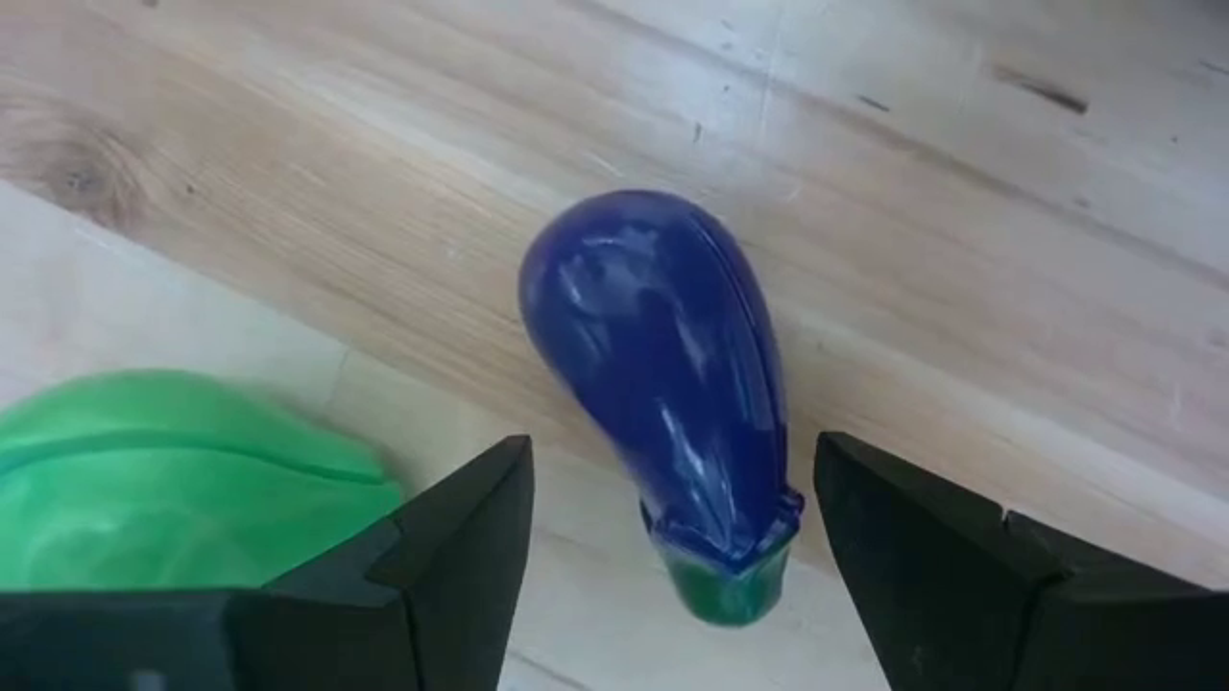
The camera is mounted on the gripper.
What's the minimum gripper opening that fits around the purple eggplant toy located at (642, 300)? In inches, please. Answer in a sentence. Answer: To grasp the purple eggplant toy located at (642, 300), the gripper must open about 1.1in.
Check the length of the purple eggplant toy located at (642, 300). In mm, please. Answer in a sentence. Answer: Physically, the purple eggplant toy located at (642, 300) is about 61mm in length.
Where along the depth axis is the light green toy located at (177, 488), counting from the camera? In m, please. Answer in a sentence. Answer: The range from the camera to the light green toy located at (177, 488) is 0.087m.
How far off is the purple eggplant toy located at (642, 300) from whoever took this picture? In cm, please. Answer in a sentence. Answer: The z-distance from the camera to the purple eggplant toy located at (642, 300) is 8.6cm.
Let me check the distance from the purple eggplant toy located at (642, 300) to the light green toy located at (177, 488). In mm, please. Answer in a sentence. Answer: The real-world distance between the purple eggplant toy located at (642, 300) and the light green toy located at (177, 488) is approximately 71mm.
